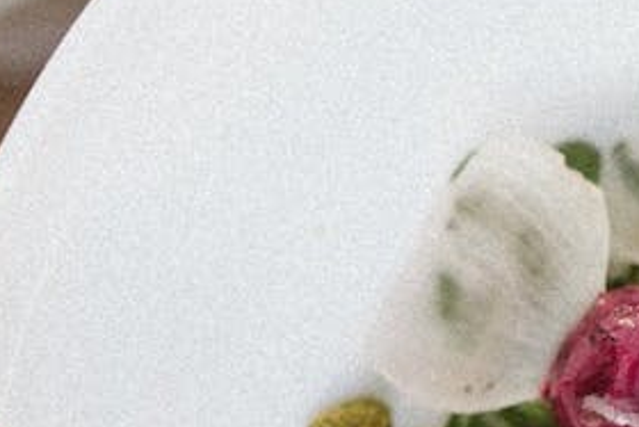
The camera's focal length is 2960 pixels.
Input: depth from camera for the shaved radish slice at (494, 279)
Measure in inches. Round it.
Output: 15 in
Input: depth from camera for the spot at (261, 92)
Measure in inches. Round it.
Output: 15 in
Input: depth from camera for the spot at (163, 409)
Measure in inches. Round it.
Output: 15 in
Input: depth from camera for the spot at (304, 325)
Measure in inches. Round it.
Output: 16 in
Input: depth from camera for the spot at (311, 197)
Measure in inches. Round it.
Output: 16 in
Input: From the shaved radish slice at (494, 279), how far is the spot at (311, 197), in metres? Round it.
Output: 0.03 m
